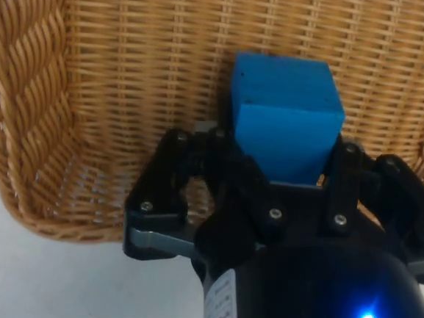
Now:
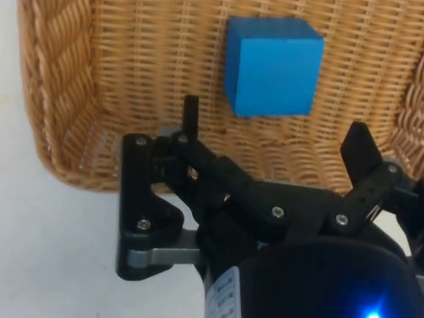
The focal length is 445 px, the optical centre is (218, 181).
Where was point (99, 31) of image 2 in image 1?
[76, 52]
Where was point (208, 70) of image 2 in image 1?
[204, 98]
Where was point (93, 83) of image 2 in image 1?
[70, 112]
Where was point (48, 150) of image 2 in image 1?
[15, 196]
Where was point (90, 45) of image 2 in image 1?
[66, 68]
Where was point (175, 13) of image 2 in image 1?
[166, 31]
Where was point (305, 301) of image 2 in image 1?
on the gripper
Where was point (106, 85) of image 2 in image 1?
[85, 114]
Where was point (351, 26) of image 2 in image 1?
[372, 45]
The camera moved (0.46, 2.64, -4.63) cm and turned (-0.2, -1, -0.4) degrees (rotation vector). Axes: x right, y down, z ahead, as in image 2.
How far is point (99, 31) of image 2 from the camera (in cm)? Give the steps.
In image 1: (76, 52)
Lens distortion: small
Without the rotation = (76, 52) rotated by (0.2, 1, 0.4) degrees = (85, 50)
Shift in y = 50 - 31 = 19 px
Pixels from centre = 50 - 181 = -131 px
Depth = (focal length * move down - pixels from centre * move ahead) / shift = (445 * 2.64 - (-131) * (-4.63)) / 19 = (1174.8 - 606.53) / 19 = 568.27 / 19 = 29.9 cm
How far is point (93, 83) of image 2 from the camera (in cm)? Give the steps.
In image 1: (70, 112)
Lens distortion: small
Without the rotation = (70, 112) rotated by (0.2, 1, 0.4) degrees = (79, 110)
Shift in y = 110 - 83 = 27 px
Pixels from centre = 110 - 181 = -71 px
Depth = (focal length * move down - pixels from centre * move ahead) / shift = (445 * 2.64 - (-71) * (-4.63)) / 27 = (1174.8 - 328.73) / 27 = 846.07 / 27 = 31.3 cm
